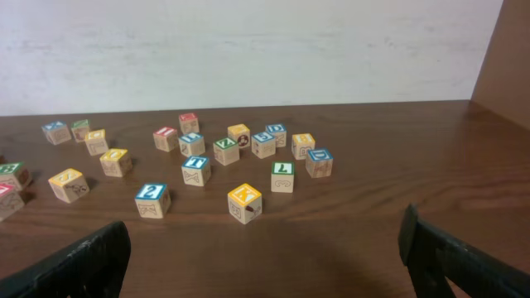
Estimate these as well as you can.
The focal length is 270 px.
**Question:** How much do the fingers need to go left or right to get in line with the plain yellow-faced cube at (69, 185)? Use cm. Use signs: + is left.
**Answer:** 25.0

**Question:** what depth is the plain-sided cube at (245, 208) at
Use cm.
**Answer:** 30.5

**Question:** How far to the side of the end effector does the plain-sided cube at (245, 208) lie? Use cm. Positive means left.
**Answer:** 2.0

**Question:** camera to the plain yellow-faced cube at (69, 185) distance pls
Use cm.
**Answer:** 34.2

